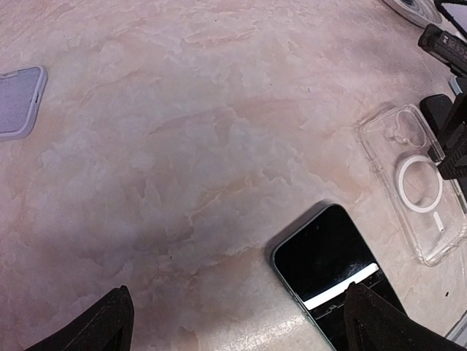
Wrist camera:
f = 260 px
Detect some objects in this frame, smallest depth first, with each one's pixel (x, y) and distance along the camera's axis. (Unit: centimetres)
black smartphone: [317, 263], 17.2 cm
clear phone case: [389, 139], 22.6 cm
black plastic part: [435, 109], 24.1 cm

